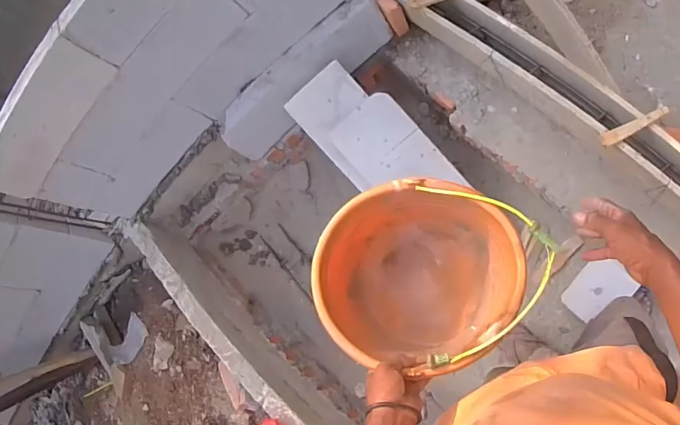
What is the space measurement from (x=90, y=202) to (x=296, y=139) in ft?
2.301

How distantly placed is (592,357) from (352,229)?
0.375 meters

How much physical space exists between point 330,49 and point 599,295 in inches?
40.12

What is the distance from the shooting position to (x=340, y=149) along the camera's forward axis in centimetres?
126.2

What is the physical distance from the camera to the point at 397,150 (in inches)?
47.75

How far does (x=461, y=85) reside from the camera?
48.42 inches

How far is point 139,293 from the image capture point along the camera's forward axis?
4.967 feet

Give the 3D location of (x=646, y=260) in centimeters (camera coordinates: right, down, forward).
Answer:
(34.2, 5.7, 43.6)

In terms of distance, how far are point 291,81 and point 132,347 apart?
1.053m

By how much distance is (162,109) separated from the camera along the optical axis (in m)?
1.161

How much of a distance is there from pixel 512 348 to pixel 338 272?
74.8 centimetres

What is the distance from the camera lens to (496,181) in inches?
54.65

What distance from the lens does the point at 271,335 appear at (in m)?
1.404

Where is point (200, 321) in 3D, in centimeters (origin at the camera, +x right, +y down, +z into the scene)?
(-41.5, 30.7, 126.6)

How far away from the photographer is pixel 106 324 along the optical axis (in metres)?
1.603

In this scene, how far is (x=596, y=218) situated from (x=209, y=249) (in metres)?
1.366

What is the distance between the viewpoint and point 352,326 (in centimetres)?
63.1

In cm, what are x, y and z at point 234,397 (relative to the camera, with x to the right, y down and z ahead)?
(-33.0, 52.6, 124.9)
